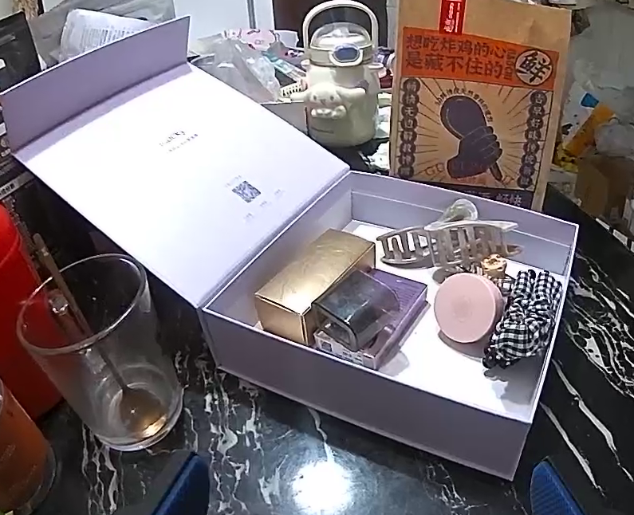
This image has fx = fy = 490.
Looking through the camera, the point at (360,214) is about 48.6 cm away.
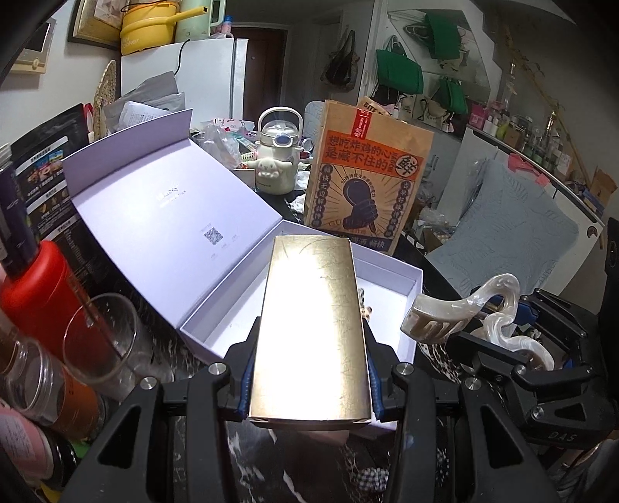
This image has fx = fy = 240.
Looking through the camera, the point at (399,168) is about 28.6 cm away.
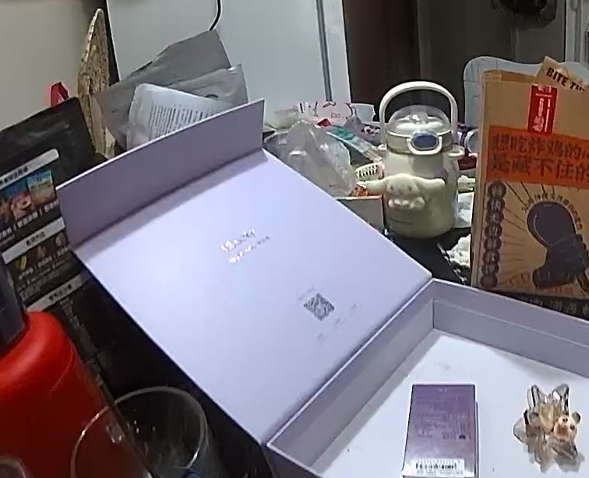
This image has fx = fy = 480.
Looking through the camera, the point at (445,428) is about 30.5 cm away.
